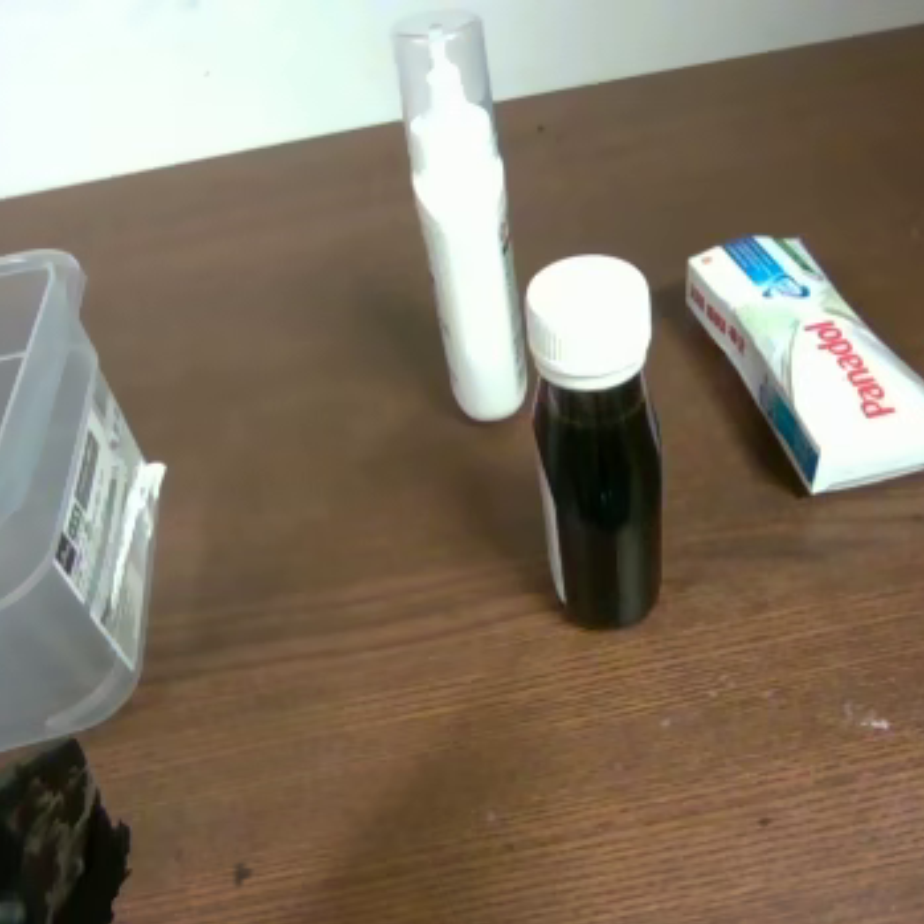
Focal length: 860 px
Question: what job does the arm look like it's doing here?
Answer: Probably sorting or packing medicine items

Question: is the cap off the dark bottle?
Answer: No, it's on

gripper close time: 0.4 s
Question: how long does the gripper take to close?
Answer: The gripper takes 0.4 s to close.

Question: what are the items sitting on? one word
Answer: Table

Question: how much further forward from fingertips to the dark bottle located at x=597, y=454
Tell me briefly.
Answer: 0.131 m.

